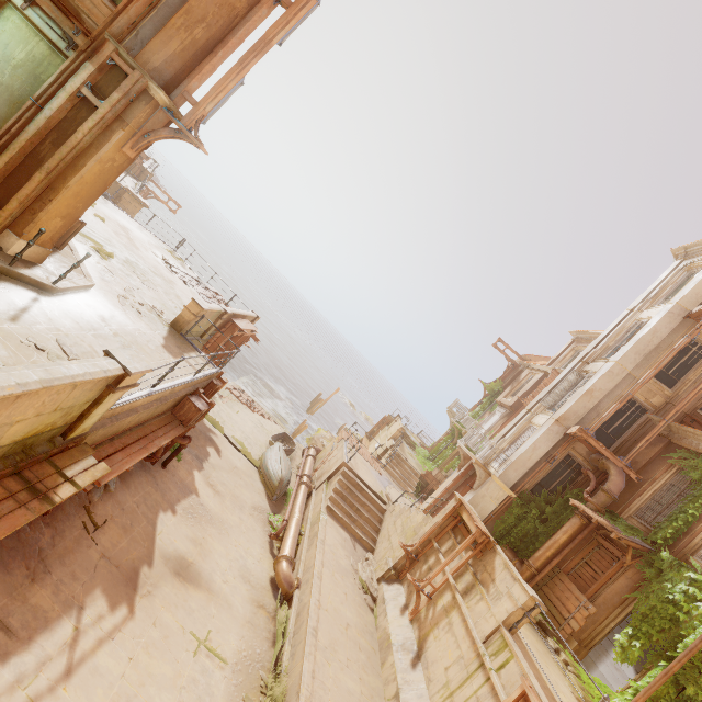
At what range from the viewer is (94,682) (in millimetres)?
5289

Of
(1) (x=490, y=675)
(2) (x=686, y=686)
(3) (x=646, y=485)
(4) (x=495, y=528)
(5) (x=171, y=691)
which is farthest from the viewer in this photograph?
(4) (x=495, y=528)

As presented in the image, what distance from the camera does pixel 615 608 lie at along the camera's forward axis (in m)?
11.6

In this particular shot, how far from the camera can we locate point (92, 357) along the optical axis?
274 inches

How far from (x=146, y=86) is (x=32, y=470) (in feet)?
23.6

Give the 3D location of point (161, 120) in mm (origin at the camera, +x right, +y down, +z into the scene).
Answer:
(-4007, -4890, 7434)

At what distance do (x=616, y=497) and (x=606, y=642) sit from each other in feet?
15.8

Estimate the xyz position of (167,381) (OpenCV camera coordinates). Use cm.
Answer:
(-446, 73, 852)

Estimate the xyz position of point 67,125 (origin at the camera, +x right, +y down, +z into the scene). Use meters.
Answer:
(-5.58, -4.44, 6.91)

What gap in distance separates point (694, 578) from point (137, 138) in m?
18.8

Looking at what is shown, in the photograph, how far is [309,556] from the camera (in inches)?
471

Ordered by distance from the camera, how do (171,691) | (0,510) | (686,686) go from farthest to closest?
(686,686), (171,691), (0,510)

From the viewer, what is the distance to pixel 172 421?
9344 mm

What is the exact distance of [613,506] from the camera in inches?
553

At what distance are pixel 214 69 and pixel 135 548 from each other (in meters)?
10.5

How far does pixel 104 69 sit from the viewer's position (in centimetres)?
679

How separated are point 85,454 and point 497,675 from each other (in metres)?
9.54

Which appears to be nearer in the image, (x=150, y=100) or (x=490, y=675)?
(x=150, y=100)

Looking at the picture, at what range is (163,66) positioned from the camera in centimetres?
708

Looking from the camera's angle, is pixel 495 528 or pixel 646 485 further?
pixel 495 528

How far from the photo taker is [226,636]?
8.06 meters

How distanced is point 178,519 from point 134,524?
1.72 metres

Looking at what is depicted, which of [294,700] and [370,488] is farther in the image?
[370,488]
